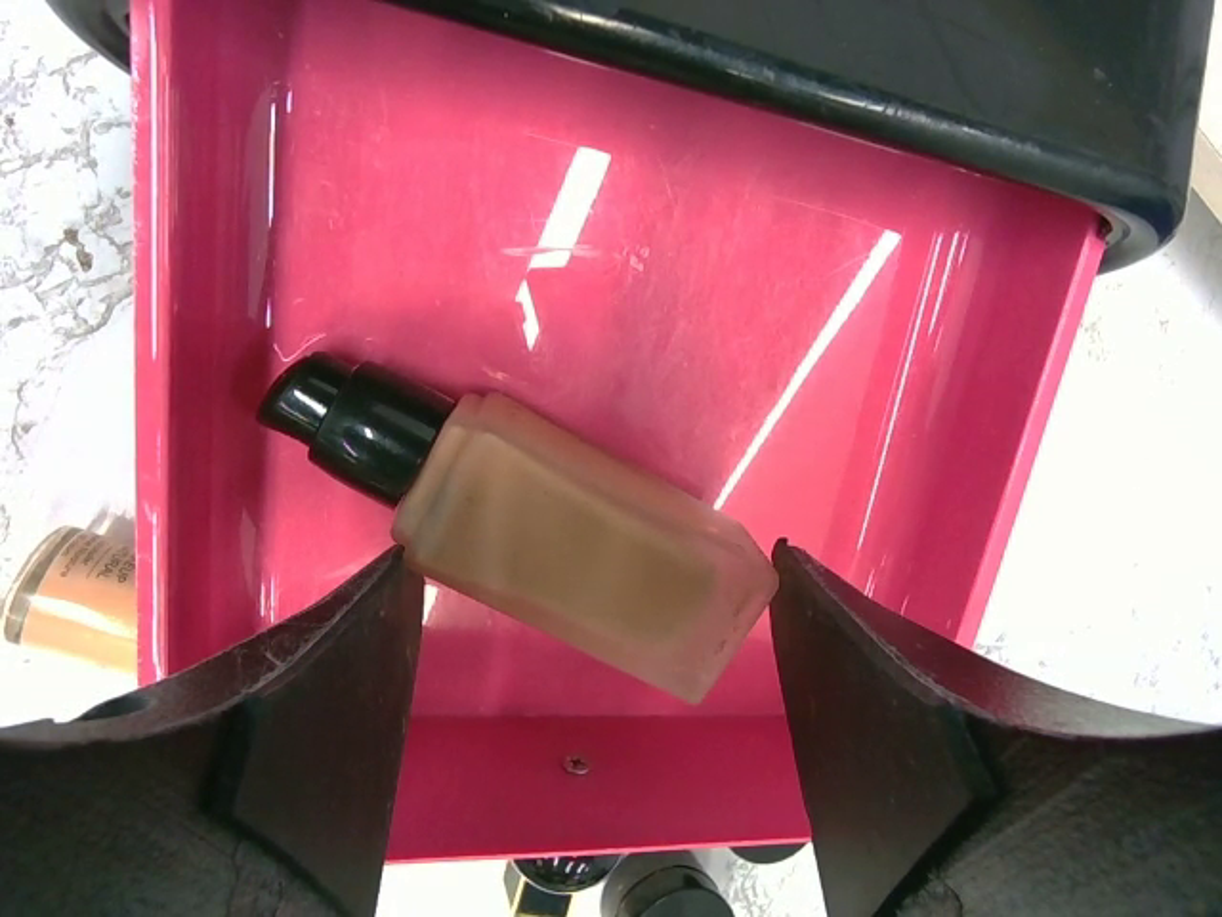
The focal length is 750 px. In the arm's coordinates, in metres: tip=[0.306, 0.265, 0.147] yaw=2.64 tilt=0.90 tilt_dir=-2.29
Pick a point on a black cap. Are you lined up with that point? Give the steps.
Black cap: pixel (367, 425)
Spot straight below the gripper: (597, 564)
Gap right in the image ≈ -0.044 m
Gap up in the image ≈ 0.027 m
Image right, in the arm's axes = (cos(yaw), sin(yaw)) = (cos(2.64), sin(2.64)) = (-0.877, 0.481)
Image up, in the arm's axes = (-sin(yaw), cos(yaw)) = (-0.481, -0.877)
Move = gap right × image right + gap up × image up = -0.044 × (-0.877, 0.481) + 0.027 × (-0.481, -0.877) = (0.026, -0.045) m
New position = tip + move = (0.306, 0.265) + (0.026, -0.045) = (0.332, 0.220) m
Length of the move = √(0.026² + (-0.045)²) = 0.052 m
Lined up (within 0.02 m)? 0.052 ≥ 0.02, so no
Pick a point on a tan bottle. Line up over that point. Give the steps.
Tan bottle: pixel (516, 514)
Spot straight below the gripper: (597, 564)
Gap right in the image ≈ -0.017 m
Gap up in the image ≈ 0.010 m
Image right, in the arm's axes = (cos(yaw), sin(yaw)) = (cos(2.64), sin(2.64)) = (-0.877, 0.481)
Image up, in the arm's axes = (-sin(yaw), cos(yaw)) = (-0.481, -0.877)
Move = gap right × image right + gap up × image up = -0.017 × (-0.877, 0.481) + 0.010 × (-0.481, -0.877) = (0.010, -0.017) m
New position = tip + move = (0.306, 0.265) + (0.010, -0.017) = (0.316, 0.248) m
Length of the move = √(0.010² + (-0.017)²) = 0.01972 m
Lined up already (within 0.02 m)? 0.01972 < 0.02, so yes
